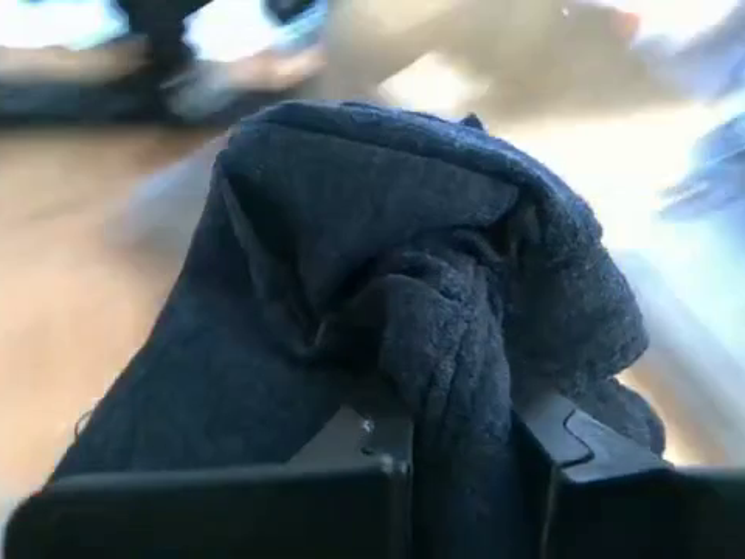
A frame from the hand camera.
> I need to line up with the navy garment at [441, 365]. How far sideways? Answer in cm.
0.6 centimetres left.
